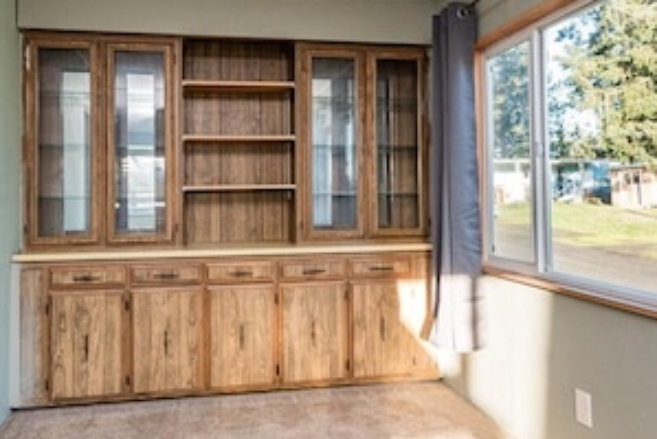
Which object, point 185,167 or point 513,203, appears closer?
point 513,203

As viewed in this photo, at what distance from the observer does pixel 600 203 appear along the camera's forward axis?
250 cm

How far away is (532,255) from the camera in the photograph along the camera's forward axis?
2947mm

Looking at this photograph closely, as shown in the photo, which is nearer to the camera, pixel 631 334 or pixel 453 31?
pixel 631 334

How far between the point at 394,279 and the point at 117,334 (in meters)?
1.60

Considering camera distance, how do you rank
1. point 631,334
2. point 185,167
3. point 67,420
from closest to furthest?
point 631,334 < point 67,420 < point 185,167

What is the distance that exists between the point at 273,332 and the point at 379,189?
3.61ft

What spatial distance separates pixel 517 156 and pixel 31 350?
8.91 ft

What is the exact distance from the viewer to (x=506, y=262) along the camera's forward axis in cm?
315

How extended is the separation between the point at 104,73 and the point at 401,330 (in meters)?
2.29

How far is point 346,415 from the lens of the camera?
10.4 feet

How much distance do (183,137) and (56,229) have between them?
89 centimetres

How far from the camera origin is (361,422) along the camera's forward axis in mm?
3090

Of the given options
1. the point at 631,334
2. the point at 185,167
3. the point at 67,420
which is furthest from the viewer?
the point at 185,167

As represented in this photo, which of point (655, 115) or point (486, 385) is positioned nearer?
point (655, 115)

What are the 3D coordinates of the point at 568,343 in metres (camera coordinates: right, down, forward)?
(0.95, 0.49, 2.52)

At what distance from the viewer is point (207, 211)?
3830mm

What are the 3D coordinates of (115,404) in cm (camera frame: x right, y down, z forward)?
(-116, 100, 329)

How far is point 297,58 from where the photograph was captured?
3593 millimetres

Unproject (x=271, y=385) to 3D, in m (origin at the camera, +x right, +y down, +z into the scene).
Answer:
(-0.33, 0.93, 3.48)

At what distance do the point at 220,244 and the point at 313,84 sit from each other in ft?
3.74

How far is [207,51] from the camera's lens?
376 centimetres

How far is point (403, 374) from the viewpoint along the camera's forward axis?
3669 millimetres
